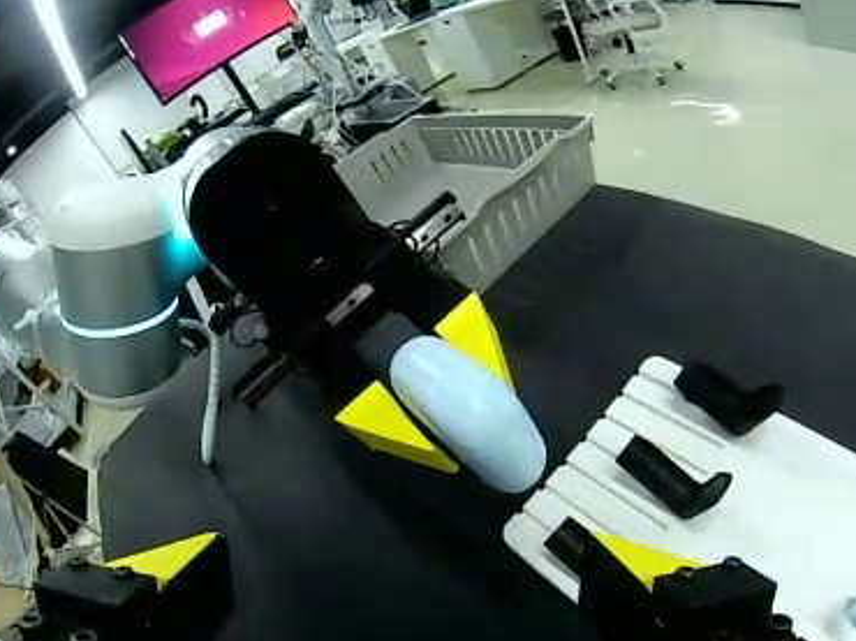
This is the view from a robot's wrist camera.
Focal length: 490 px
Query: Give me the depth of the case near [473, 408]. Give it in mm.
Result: Roughly 132mm
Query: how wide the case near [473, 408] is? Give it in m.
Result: Roughly 0.025m
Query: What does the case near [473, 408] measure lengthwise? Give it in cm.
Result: Roughly 5.7cm
